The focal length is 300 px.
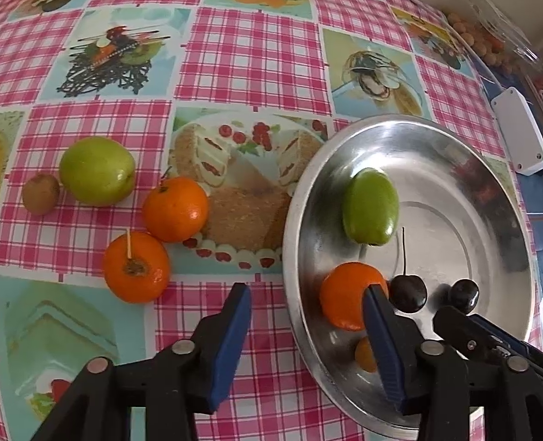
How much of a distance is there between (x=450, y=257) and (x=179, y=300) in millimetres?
204

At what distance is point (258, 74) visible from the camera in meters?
0.22

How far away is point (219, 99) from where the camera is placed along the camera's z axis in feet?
0.67

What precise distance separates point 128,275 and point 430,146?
0.23 metres

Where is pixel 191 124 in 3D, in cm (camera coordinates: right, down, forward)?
(-5.6, -6.5, 19.2)

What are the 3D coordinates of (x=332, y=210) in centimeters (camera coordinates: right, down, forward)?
(3.9, -0.7, 19.1)

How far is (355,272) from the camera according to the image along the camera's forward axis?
158mm

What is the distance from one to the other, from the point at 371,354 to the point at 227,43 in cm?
25.8

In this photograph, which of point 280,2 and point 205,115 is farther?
point 280,2

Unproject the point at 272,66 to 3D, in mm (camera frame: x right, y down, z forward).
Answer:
(-1, -128, 226)

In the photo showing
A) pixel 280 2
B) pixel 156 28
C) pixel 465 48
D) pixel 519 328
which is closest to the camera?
pixel 519 328

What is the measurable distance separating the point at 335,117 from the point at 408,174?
7.5 cm

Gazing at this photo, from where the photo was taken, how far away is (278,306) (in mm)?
171

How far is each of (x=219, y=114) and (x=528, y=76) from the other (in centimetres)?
65.0

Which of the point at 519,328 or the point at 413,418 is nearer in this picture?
the point at 413,418

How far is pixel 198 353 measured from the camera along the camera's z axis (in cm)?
7.8

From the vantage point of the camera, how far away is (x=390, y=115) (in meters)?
0.19

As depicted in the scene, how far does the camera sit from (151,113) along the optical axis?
7.40 inches

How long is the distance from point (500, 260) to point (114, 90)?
0.35 meters

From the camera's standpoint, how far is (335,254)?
0.19 metres

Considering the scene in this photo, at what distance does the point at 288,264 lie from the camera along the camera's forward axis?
0.482 ft

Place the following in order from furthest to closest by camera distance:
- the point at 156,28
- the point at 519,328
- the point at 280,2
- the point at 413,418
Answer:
1. the point at 280,2
2. the point at 156,28
3. the point at 519,328
4. the point at 413,418

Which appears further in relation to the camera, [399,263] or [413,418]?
[399,263]
